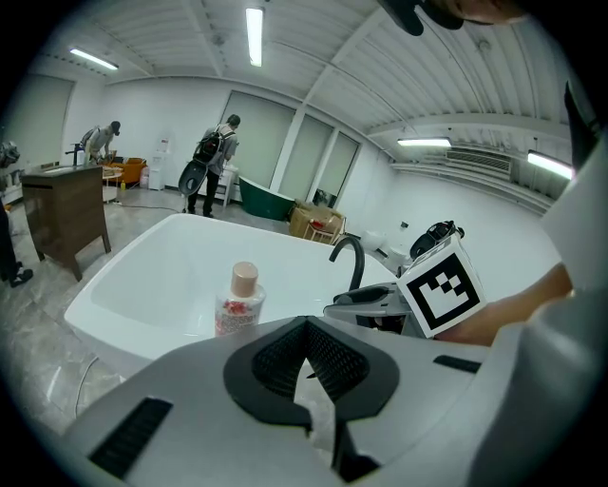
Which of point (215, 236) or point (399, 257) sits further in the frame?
point (399, 257)

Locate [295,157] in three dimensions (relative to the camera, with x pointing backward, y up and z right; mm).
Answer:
(-3164, 2121, -197)

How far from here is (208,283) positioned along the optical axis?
769mm

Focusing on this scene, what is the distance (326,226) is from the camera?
2293mm

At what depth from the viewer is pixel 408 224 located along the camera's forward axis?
10.697 feet

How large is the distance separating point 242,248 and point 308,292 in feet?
1.883

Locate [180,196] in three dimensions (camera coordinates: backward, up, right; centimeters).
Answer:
(-248.5, 105.9, -268.4)

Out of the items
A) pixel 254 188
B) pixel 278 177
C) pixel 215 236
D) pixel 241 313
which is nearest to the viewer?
pixel 241 313

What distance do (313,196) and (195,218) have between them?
3.336 m

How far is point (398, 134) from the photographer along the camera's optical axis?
7.802 ft

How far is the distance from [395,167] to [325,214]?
2967mm

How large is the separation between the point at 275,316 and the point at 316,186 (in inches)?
130.27

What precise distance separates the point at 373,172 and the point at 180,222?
4.386m

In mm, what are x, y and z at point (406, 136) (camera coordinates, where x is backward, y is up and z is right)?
(-2291, 2361, 2218)

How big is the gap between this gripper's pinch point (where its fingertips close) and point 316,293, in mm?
1035

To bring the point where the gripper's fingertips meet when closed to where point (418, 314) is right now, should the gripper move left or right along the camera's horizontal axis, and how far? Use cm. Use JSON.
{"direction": "right", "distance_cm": 10.5}

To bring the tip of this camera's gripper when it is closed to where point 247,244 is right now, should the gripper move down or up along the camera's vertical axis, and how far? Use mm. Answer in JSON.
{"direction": "up", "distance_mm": 53}

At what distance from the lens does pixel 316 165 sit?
336.2 centimetres

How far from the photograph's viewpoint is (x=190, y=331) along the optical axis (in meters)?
0.537

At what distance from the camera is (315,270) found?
1039 mm

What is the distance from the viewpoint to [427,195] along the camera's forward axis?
2.807 metres

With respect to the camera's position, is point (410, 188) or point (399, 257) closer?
point (399, 257)

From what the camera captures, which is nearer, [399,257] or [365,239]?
[399,257]

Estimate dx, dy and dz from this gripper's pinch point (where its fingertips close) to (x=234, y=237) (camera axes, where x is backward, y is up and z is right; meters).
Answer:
(-0.675, 0.097, -0.413)

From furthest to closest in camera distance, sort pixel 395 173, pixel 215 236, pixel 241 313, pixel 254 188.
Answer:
pixel 395 173
pixel 254 188
pixel 215 236
pixel 241 313

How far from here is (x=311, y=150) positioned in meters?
3.158

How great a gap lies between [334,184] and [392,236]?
216.6 centimetres
